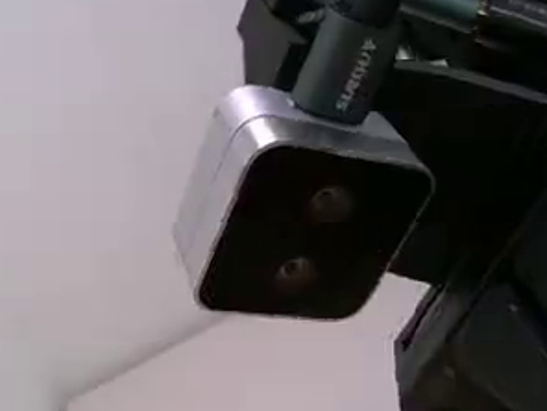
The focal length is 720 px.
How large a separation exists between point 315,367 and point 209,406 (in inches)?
5.13

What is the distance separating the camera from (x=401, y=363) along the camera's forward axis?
18.8 cm

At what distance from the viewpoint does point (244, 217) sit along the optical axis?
139 millimetres

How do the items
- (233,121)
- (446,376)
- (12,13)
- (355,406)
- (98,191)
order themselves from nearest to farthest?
(233,121), (446,376), (355,406), (12,13), (98,191)

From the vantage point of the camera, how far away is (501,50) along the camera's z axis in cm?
18.9

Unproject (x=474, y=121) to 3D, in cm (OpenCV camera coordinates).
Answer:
(4.4, -1.8, 16.4)

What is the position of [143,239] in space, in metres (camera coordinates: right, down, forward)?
(-0.170, 0.045, 0.931)

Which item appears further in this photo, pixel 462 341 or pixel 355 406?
pixel 355 406

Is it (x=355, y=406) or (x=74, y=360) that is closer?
(x=355, y=406)

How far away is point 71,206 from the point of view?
0.900 m

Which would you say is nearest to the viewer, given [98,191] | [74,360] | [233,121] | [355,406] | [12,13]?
[233,121]

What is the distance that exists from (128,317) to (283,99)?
33.62 inches

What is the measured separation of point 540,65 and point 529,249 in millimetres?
65

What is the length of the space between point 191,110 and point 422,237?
74.1cm

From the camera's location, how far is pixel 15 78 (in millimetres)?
844

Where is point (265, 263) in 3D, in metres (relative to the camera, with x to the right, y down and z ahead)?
(-0.002, 0.012, 0.147)

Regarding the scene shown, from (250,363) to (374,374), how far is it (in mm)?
181

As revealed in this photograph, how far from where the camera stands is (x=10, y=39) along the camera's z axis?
0.832 m

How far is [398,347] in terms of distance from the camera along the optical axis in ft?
0.644

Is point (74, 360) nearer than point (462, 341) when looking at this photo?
No

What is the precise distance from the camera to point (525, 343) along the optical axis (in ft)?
0.460

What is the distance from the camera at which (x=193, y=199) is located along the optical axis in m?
0.155

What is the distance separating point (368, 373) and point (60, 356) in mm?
452
